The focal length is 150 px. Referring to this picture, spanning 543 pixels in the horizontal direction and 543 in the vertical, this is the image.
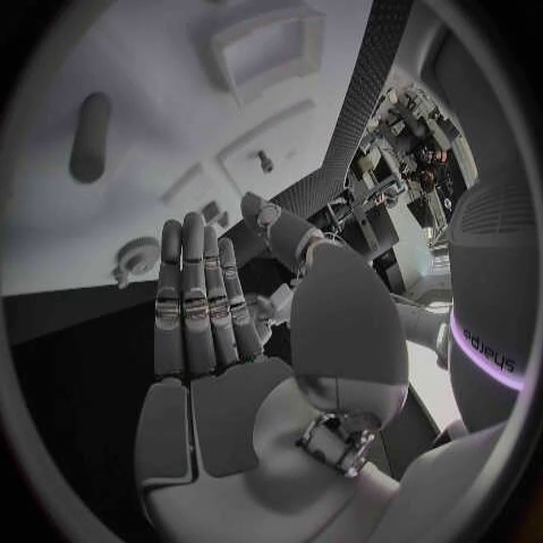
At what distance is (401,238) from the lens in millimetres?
2502

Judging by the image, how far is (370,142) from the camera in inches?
37.32

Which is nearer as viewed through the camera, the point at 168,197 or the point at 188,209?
the point at 168,197

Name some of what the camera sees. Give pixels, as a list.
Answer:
- board [68, 68]

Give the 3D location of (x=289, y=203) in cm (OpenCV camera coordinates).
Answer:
(4.8, -14.3, 38.2)

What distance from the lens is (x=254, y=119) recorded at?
111mm

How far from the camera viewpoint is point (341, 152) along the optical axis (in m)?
0.268

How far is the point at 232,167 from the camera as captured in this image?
15.0 cm

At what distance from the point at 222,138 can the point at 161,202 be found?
0.081 m

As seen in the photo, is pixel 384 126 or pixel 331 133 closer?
pixel 331 133

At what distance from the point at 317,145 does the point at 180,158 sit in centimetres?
19.8

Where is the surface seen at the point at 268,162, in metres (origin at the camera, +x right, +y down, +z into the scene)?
(-0.003, -0.094, 0.148)

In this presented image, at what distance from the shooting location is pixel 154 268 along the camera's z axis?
22.0cm

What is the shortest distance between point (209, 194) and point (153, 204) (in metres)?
0.068

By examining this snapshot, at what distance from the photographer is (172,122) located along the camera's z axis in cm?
7.3

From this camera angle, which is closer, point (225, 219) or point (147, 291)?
point (225, 219)

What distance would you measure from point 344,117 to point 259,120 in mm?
146

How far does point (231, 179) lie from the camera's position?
170 millimetres
